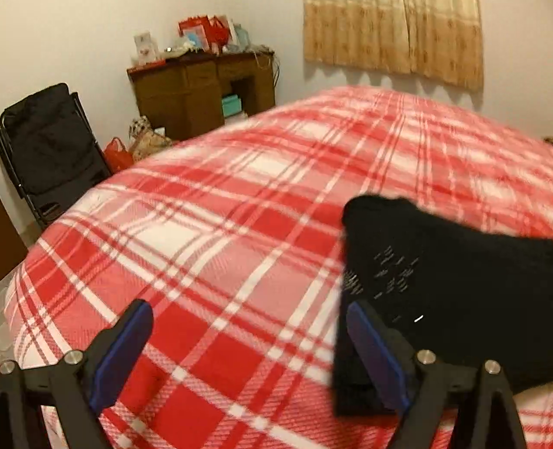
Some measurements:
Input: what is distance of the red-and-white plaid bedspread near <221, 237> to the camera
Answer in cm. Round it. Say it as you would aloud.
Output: twenty-one centimetres
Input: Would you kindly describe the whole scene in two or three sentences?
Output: A bed with a red-and-white plaid cover fills most of the view, with a black cloth item lying on its right side and dark gripper fingers at the bottom edge. Behind the bed are a black folding chair and a wooden desk with assorted items on top. A patterned beige curtain hangs on the pale back wall.
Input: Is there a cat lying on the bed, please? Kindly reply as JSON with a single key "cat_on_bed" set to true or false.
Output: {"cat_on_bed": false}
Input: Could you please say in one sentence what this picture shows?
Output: A robot's or hand-held tool's gripper reaches over a bed with a red-and-white plaid cover, on which a piece of black fabric is lying.
